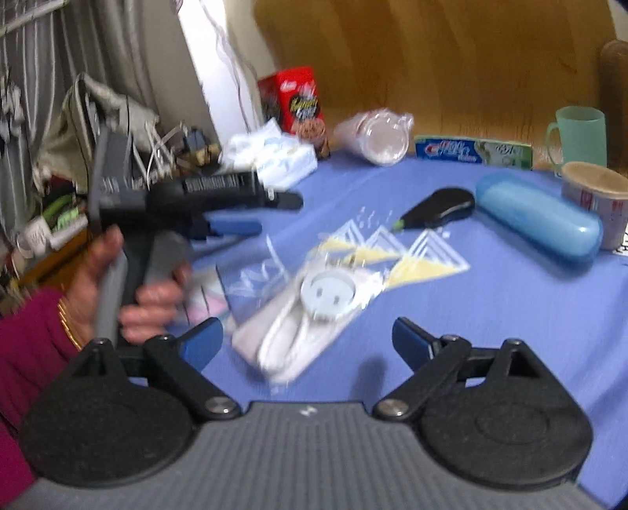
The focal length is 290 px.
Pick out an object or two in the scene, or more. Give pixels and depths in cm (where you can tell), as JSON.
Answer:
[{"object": "red snack box", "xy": [294, 102], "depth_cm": 48.7}, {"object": "smiley-face tag", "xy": [314, 310], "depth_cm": 19.1}, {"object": "toothpaste box", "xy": [471, 151], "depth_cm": 38.5}, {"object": "lidded cup", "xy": [593, 196]}, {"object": "blue cloth", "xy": [491, 314], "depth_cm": 16.0}, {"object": "blue case", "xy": [538, 215], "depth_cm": 18.9}]

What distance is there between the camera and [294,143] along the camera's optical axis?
1.574ft

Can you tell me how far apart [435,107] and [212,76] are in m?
0.590

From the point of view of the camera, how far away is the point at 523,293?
16.2 cm

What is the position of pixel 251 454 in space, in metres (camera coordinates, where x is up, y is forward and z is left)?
(-0.036, 0.042, 0.010)

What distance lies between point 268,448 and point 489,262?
21.9 centimetres

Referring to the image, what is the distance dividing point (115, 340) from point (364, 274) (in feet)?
0.666

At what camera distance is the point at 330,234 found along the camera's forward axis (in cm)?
29.7

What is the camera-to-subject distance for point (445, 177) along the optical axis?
0.358 m

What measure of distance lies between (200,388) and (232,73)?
87.3 centimetres

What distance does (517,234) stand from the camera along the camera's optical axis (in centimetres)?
21.5

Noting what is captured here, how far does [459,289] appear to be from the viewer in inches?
7.41

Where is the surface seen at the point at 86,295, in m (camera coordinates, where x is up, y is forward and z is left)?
(-0.037, 0.189, 0.180)

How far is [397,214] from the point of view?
29.9 cm

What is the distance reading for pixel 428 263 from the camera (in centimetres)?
22.2

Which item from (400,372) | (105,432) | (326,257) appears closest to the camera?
(105,432)

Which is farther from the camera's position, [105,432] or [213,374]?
[213,374]

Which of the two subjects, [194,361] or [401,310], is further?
[401,310]
